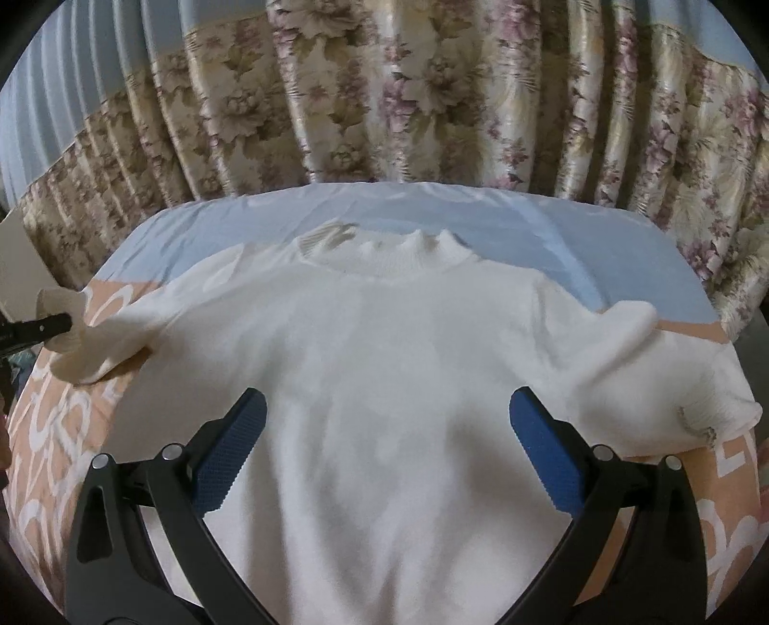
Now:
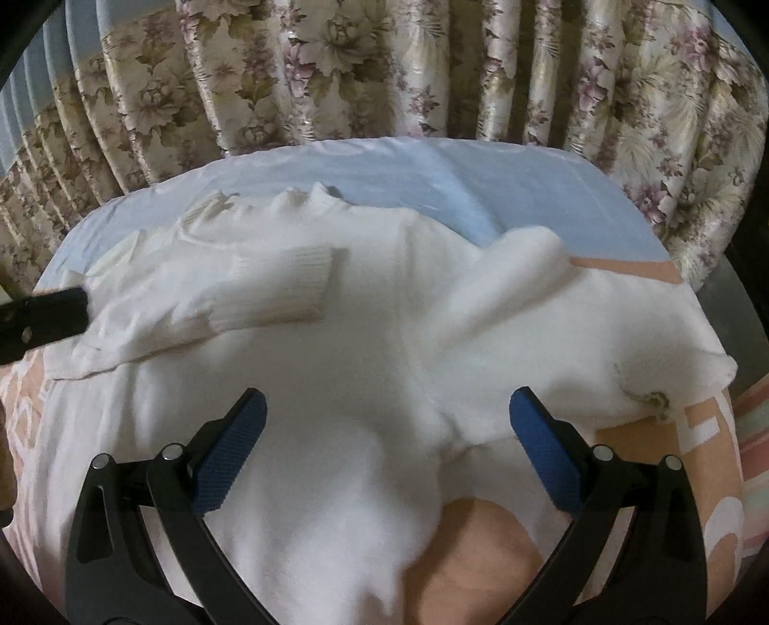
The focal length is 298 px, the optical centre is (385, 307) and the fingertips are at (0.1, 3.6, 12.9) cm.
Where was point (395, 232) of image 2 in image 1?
[527, 290]
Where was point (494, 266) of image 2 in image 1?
[608, 330]
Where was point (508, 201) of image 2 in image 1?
[603, 266]
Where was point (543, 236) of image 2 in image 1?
[648, 309]
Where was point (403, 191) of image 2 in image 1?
[519, 248]
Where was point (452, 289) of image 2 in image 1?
[580, 345]
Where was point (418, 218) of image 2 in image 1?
[545, 279]
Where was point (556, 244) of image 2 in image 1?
[652, 315]
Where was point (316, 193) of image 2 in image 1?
[447, 240]
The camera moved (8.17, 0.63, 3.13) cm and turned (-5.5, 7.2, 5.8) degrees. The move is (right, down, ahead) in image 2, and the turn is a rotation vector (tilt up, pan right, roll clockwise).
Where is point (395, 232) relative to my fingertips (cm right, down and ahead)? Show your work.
Same point in image 1: (527, 290)
Lens distortion: too large to triangulate
Estimated depth ≈ 21.2 cm
Right of the camera ≈ 0.7 cm
Down from the camera ≈ -5.5 cm
From the fingertips = (right, down, depth) - fingertips = (0.7, -5.5, 21.2) - (0.1, 3.6, 12.9) = (0.6, -9.1, 8.3) cm
Between the fingers? no
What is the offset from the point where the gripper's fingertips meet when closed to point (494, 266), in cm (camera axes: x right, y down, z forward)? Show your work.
Same point in image 1: (608, 330)
Lens distortion: too large to triangulate
Estimated depth ≈ 16.3 cm
Right of the camera ≈ 6.4 cm
Down from the camera ≈ -2.4 cm
From the fingertips = (right, down, depth) - fingertips = (6.4, -2.4, 16.3) - (0.1, 3.6, 12.9) = (6.3, -6.0, 3.4) cm
Between the fingers? no
